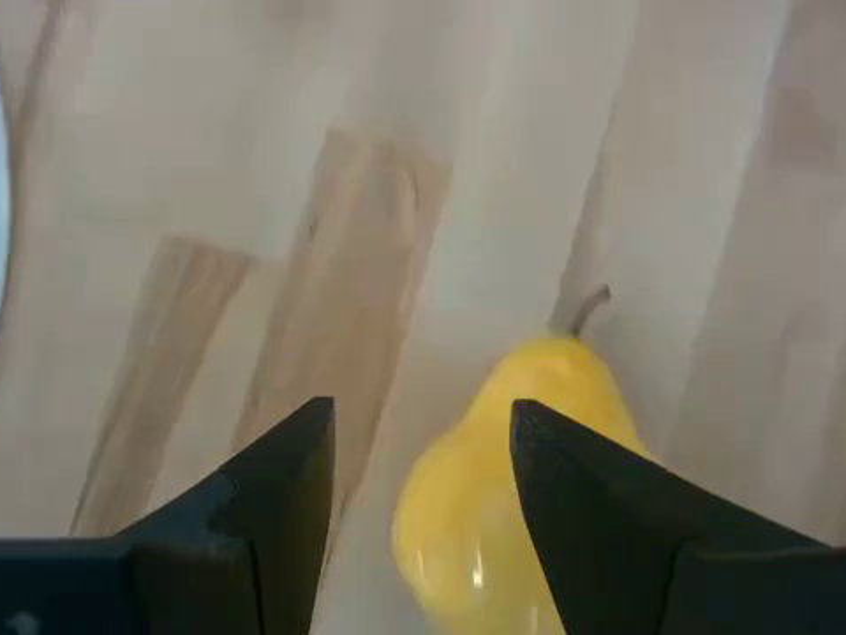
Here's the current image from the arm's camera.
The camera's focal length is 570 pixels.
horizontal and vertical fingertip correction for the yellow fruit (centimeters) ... right by 1.6 and down by 6.4
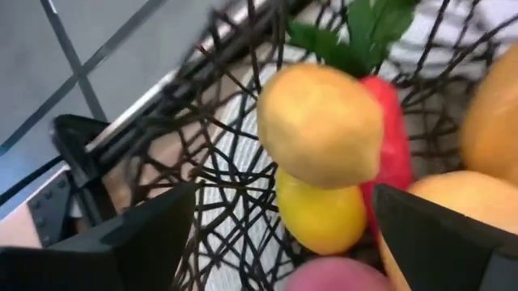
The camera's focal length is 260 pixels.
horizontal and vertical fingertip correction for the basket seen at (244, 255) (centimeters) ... left by 2.5 and down by 11.0
